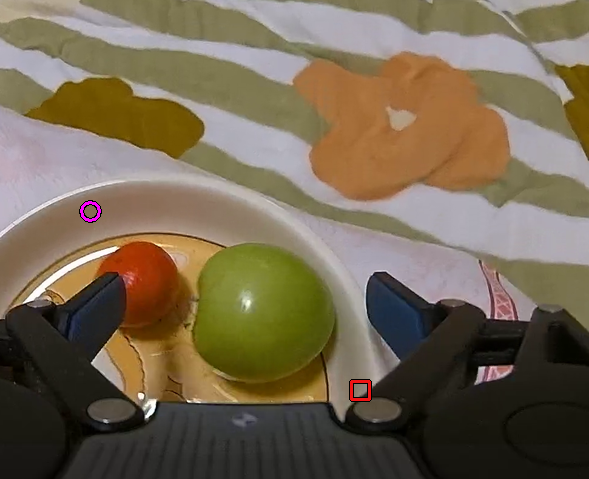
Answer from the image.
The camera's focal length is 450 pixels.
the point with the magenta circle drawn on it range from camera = 8 inches.
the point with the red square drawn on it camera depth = 7 inches.
